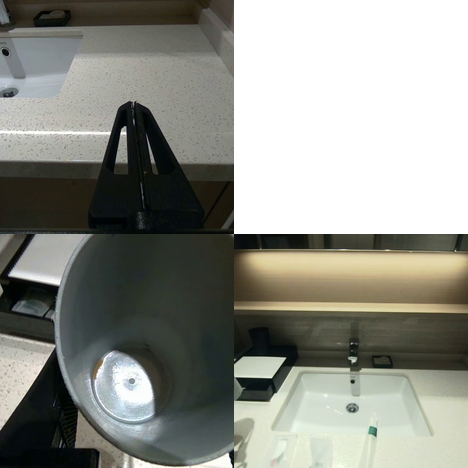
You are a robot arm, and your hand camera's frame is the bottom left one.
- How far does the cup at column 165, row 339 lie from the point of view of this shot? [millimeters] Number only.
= 121
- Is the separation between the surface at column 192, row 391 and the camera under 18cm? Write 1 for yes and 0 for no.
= 1
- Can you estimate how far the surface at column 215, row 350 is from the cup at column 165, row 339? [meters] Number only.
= 0.034
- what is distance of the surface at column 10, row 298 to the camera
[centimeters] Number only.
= 33.7
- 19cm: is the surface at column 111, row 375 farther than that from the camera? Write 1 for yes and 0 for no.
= 0
